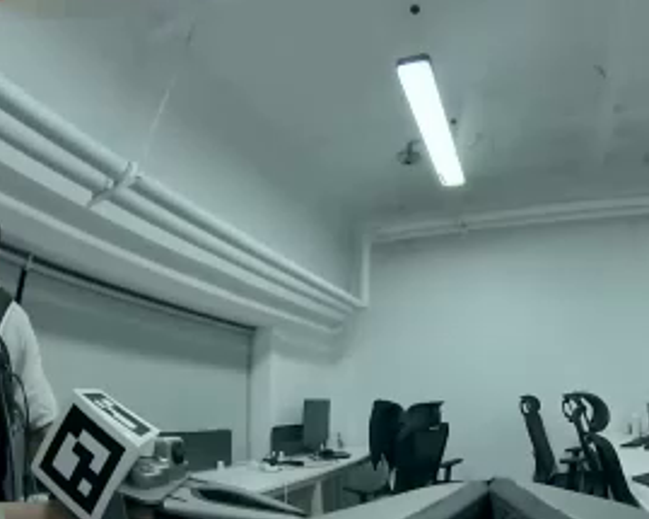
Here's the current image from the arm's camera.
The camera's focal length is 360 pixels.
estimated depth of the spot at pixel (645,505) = 0.69 m
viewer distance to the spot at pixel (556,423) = 2.47 m
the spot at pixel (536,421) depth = 2.26 m
